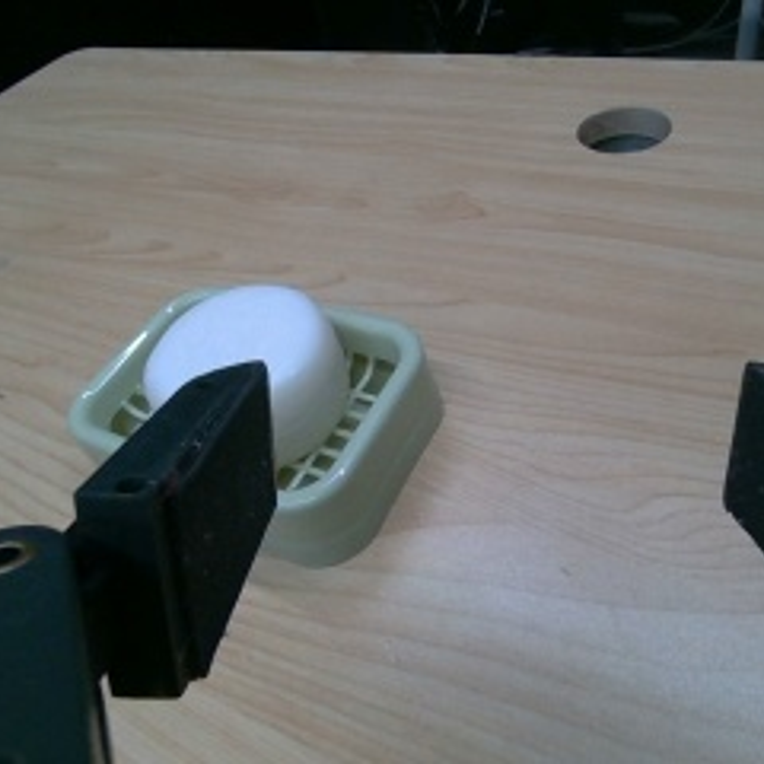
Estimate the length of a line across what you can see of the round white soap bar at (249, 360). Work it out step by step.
True size ~ 6.7 cm
Edges: (170, 325), (345, 402)
Apparent size = sqrt((345 - 170)**2 + (402 - 325)**2) = 191 px
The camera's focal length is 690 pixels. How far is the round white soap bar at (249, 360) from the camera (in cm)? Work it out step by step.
Distance from the camera = focal length * true size / apparent size = 690 * 6.7 / 191 = 24.2 cm
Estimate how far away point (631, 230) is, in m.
0.315
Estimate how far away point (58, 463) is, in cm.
28.0
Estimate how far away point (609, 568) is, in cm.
20.8
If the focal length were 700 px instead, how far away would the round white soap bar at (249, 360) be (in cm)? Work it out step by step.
Distance from the camera = focal length * true size / apparent size = 700 * 6.7 / 191 = 24.6 cm
